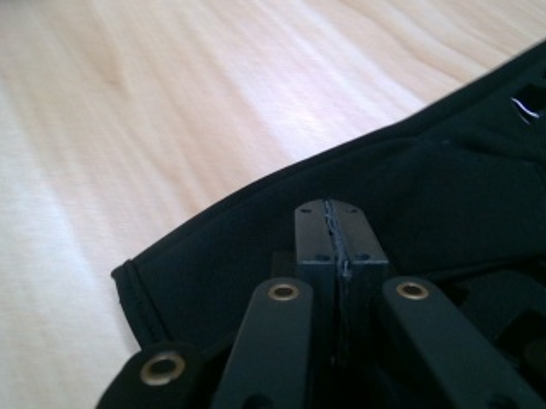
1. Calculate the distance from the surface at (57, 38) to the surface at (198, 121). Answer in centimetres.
8.0cm
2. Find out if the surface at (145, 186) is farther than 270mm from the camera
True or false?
false
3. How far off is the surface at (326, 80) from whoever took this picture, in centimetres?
14.6cm
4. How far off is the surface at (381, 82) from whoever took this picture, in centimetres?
14.4cm
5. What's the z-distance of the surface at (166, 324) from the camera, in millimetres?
94mm
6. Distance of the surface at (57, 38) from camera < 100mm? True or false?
false
